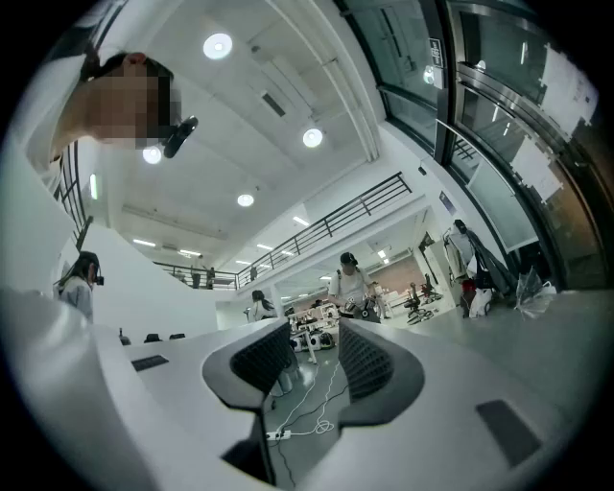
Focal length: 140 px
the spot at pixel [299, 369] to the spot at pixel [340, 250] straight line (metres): 3.08
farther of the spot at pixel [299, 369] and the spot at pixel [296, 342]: spot at pixel [296, 342]
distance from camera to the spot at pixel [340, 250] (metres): 4.05
